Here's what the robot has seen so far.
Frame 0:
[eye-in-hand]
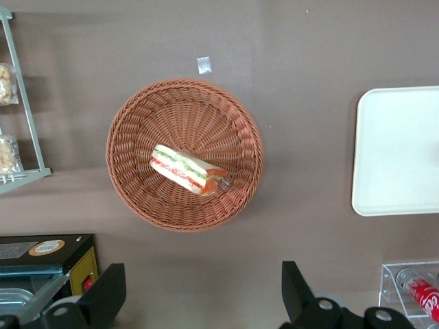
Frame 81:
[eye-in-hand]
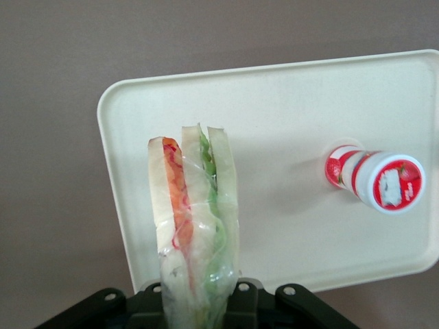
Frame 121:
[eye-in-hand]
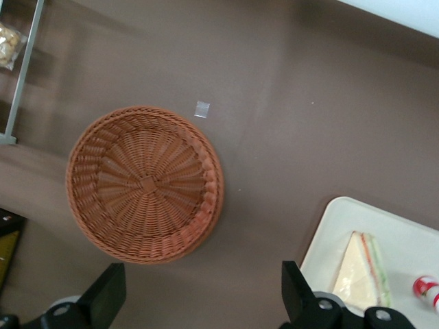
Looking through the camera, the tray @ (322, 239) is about 0.54 m away.
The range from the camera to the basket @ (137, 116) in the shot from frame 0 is 0.51 m.
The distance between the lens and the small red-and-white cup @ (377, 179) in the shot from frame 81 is 0.23 m.
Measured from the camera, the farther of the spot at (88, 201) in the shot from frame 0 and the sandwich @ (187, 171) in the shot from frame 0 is the spot at (88, 201) in the shot from frame 0.
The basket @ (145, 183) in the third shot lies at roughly 0.53 m from the camera.
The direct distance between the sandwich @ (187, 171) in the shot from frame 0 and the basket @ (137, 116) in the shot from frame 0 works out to 0.15 m.
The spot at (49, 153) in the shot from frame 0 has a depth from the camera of 0.56 m.
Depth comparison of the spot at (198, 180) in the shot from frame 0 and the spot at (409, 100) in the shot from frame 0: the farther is the spot at (409, 100) in the shot from frame 0.
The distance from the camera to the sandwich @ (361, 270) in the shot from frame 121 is 0.54 m.
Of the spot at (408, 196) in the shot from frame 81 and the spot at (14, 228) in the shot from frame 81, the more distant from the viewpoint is the spot at (14, 228) in the shot from frame 81.
